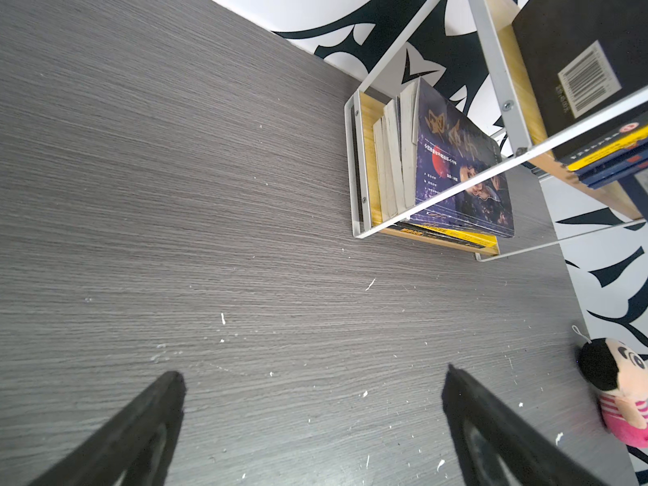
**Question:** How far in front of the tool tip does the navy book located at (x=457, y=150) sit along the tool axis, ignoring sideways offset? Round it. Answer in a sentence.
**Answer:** The fingertips would draw level with the navy book located at (x=457, y=150) after a forward move of 30 cm.

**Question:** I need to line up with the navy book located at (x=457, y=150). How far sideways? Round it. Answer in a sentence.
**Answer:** With respect to the gripper tips, the lateral displacement of the navy book located at (x=457, y=150) is 19 cm right.

